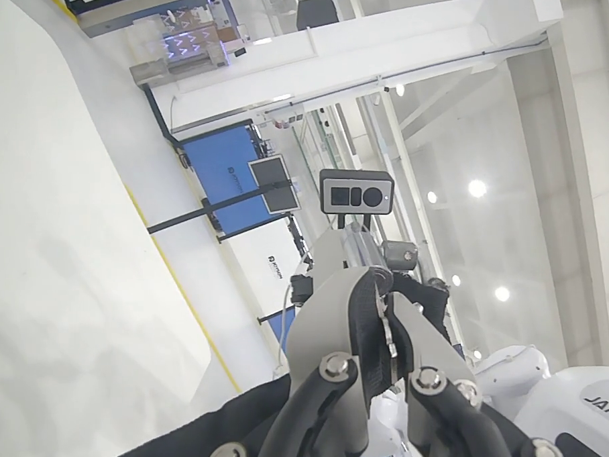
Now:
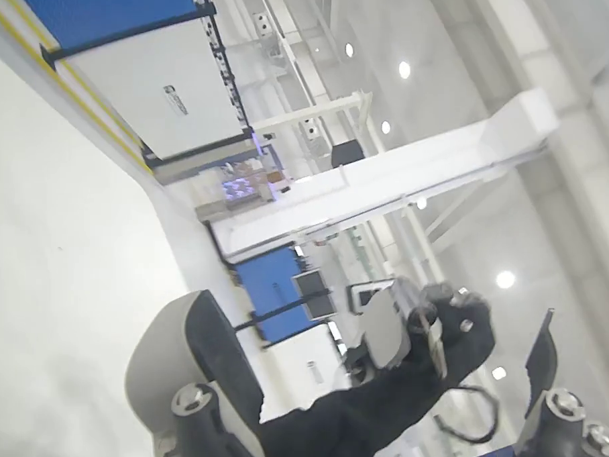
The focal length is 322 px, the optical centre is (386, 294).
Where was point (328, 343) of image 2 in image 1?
[289, 239]
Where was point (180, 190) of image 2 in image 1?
[111, 43]
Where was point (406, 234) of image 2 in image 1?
[378, 125]
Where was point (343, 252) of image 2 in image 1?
[307, 139]
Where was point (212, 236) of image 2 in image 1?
[152, 105]
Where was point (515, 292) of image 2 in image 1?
[484, 202]
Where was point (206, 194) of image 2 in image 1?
[144, 51]
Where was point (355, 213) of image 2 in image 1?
[322, 93]
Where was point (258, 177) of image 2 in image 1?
[207, 32]
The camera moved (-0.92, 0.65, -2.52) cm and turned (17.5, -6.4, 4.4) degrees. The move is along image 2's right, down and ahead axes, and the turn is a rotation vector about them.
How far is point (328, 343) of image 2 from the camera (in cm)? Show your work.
Same point in image 1: (289, 239)
Lens distortion: small
Without the rotation = (289, 239) rotated by (-17.5, 6.4, -4.4) degrees = (327, 344)
Disparity in x = 327 - 328 = -1 px, too small to triangulate
Estimated depth ~ 470.3 cm
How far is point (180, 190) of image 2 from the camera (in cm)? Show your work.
Same point in image 1: (111, 43)
Lens distortion: too large to triangulate
Estimated depth ~ 394.5 cm
